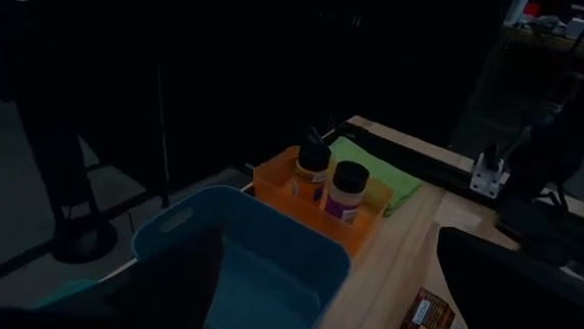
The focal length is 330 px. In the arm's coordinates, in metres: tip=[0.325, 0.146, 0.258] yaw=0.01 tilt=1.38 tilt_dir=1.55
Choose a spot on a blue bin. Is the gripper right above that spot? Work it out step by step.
Blue bin: pixel (285, 271)
Spot straight below the gripper: below the picture
Gap right in the picture ≈ 0.003 m
Gap up in the picture ≈ 0.220 m
Picture right, in the arm's axes = (cos(yaw), sin(yaw)) = (cos(0.01), sin(0.01)) = (1.000, 0.010)
Picture up, in the arm's axes = (-sin(yaw), cos(yaw)) = (-0.010, 1.000)
Move = gap right × picture right + gap up × picture up = 0.003 × (1.000, 0.010) + 0.220 × (-0.010, 1.000) = (0.001, 0.220) m
New position = tip + move = (0.325, 0.146) + (0.001, 0.220) = (0.326, 0.366) m
Distance to move = √(0.001² + 0.220²) = 0.220 m
Lined up (within 0.02 m)? 0.220 ≥ 0.02, so no
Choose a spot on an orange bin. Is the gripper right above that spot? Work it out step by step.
Orange bin: pixel (274, 173)
Spot straight below the gripper: below the picture
Gap right in the picture ≈ -0.031 m
Gap up in the picture ≈ 0.374 m
Picture right, in the arm's axes = (cos(yaw), sin(yaw)) = (cos(0.01), sin(0.01)) = (1.000, 0.010)
Picture up, in the arm's axes = (-sin(yaw), cos(yaw)) = (-0.010, 1.000)
Move = gap right × picture right + gap up × picture up = -0.031 × (1.000, 0.010) + 0.374 × (-0.010, 1.000) = (-0.035, 0.374) m
New position = tip + move = (0.325, 0.146) + (-0.035, 0.374) = (0.290, 0.520) m
Distance to move = √((-0.035)² + 0.374²) = 0.376 m
Lined up (within 0.02 m)? 0.376 ≥ 0.02, so no
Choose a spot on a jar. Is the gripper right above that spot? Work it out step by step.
Jar: pixel (350, 174)
Spot straight below the gripper: below the picture
Gap right in the picture ≈ 0.070 m
Gap up in the picture ≈ 0.298 m
Picture right, in the arm's axes = (cos(yaw), sin(yaw)) = (cos(0.01), sin(0.01)) = (1.000, 0.010)
Picture up, in the arm's axes = (-sin(yaw), cos(yaw)) = (-0.010, 1.000)
Move = gap right × picture right + gap up × picture up = 0.070 × (1.000, 0.010) + 0.298 × (-0.010, 1.000) = (0.067, 0.299) m
New position = tip + move = (0.325, 0.146) + (0.067, 0.299) = (0.392, 0.445) m
Distance to move = √(0.067² + 0.299²) = 0.306 m
Lined up (within 0.02 m)? 0.306 ≥ 0.02, so no
